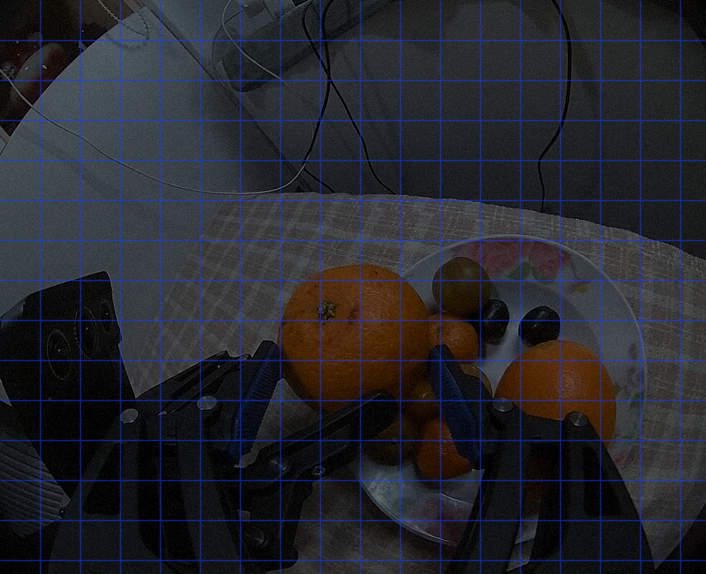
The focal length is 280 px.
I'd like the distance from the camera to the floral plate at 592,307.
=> 0.117 m
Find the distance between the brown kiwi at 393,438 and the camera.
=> 0.125 m
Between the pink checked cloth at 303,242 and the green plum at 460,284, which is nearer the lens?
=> The green plum
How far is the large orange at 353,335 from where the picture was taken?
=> 0.105 m
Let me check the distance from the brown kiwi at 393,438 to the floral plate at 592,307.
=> 0.132 m
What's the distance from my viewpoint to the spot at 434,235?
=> 0.218 m
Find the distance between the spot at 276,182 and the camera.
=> 0.531 m
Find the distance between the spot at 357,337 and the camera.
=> 0.105 m
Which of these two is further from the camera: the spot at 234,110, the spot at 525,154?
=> The spot at 234,110
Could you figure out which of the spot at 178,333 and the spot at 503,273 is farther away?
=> The spot at 178,333
